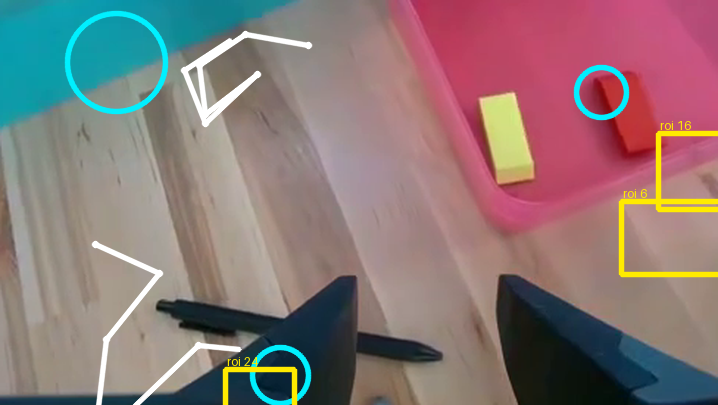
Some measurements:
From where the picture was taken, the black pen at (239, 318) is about 239 millimetres away.
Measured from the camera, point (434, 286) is 239 millimetres away.
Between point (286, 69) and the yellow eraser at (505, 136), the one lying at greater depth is point (286, 69).
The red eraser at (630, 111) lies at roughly 246 millimetres from the camera.
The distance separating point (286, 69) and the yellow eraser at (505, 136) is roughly 137 millimetres.
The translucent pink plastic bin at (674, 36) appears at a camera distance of 266 millimetres.
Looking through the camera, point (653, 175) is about 241 millimetres away.
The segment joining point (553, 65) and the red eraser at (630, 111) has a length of 51 millimetres.
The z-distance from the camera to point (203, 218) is 268 millimetres.
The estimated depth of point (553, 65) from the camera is 271 millimetres.
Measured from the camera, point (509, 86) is 270 millimetres away.
